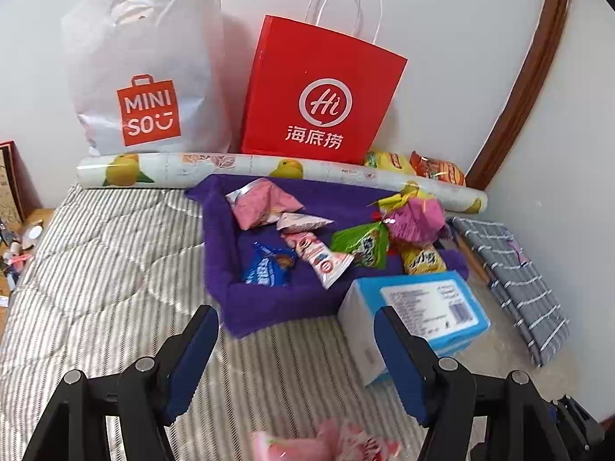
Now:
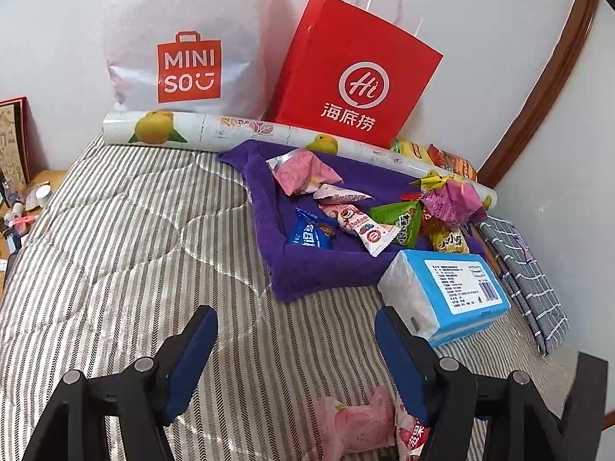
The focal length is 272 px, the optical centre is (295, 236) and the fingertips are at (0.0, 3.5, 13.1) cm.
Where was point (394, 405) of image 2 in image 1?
[340, 439]
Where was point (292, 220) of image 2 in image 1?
[250, 254]
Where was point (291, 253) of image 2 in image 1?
[238, 292]
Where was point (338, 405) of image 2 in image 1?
[271, 440]
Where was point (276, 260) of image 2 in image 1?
[225, 299]
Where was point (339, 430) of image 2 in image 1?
out of view
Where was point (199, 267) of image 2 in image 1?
[159, 307]
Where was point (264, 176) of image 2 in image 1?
[221, 213]
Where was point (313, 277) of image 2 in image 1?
[262, 313]
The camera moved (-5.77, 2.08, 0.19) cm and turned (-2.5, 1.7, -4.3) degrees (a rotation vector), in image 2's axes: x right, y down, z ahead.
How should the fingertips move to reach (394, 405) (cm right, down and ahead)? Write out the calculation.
Match in image 1: (340, 439)
Lens distortion: too large to triangulate
Depth ≈ 16.9 cm
Right of the camera ≈ 7.6 cm
Down from the camera ≈ 13.0 cm
From the fingertips = (right, down, depth) − fingertips = (7.6, 13.0, 16.9) − (0.0, 3.5, 13.1) = (7.6, 9.5, 3.8) cm
Between the fingers? no
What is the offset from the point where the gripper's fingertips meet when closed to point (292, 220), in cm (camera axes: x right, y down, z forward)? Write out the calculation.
Match in image 1: (250, 254)
Lens distortion: small
With the camera's turn undone = (250, 254) rotated by (2.5, -1.7, 4.3) degrees = (241, 238)
Parallax in x = 241 − 292 = -51 px
Pixels from centre = 241 − 295 = -54 px
Depth = (focal length × move right − pixels from centre × move ahead) ÷ parallax = (272 × (-5.77) − (-54) × 0.19) ÷ (-51) = (-1569.44 − (-10.26)) ÷ (-51) = -1559.18 ÷ (-51) = 30.6 cm
Right of the camera = (x − centre x) × depth ÷ focal length = (292 − 295) × 30.6 ÷ 272 = -0.3 cm
Down from the camera = (y − centre y) × depth ÷ focal length = (220 − 236) × 30.6 ÷ 272 = -1.8 cm
From the fingertips = (right, down, depth) − fingertips = (-0.3, -1.8, 30.6) − (0.0, 3.5, 13.1) = (-0.3, -5.3, 17.5) cm
Between the fingers? no
